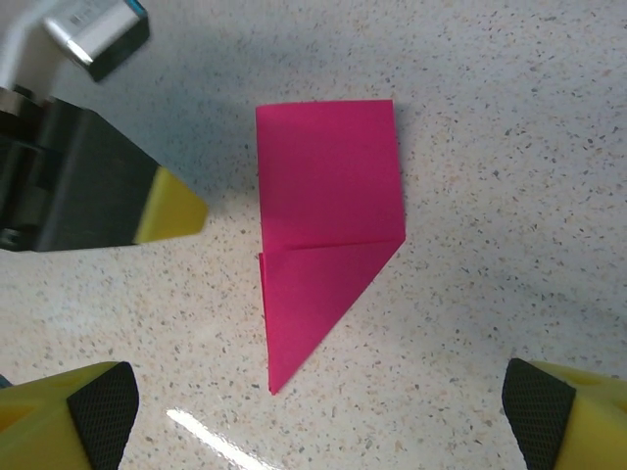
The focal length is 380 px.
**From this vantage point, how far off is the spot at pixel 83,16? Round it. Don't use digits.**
Eighteen centimetres

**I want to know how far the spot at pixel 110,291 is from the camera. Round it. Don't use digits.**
Thirty-one centimetres

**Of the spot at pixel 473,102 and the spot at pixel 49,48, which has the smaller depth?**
The spot at pixel 49,48

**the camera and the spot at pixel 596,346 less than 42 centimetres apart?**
Yes

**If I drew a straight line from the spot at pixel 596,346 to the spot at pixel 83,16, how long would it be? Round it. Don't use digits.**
Thirty-one centimetres

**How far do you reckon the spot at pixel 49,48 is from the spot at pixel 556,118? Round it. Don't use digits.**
Twenty-nine centimetres

